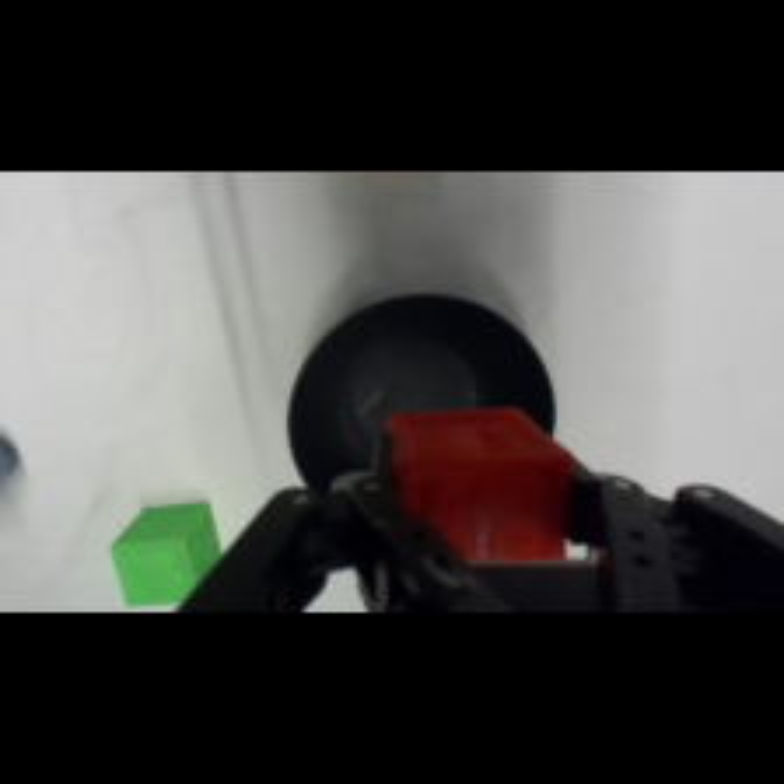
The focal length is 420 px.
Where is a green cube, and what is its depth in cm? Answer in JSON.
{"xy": [166, 551], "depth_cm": 31.4}
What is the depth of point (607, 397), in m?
0.34
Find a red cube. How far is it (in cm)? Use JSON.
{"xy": [477, 481], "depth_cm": 12.4}
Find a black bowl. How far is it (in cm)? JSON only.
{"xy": [421, 376], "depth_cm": 32.1}
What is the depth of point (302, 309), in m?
0.31
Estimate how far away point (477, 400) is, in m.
0.33
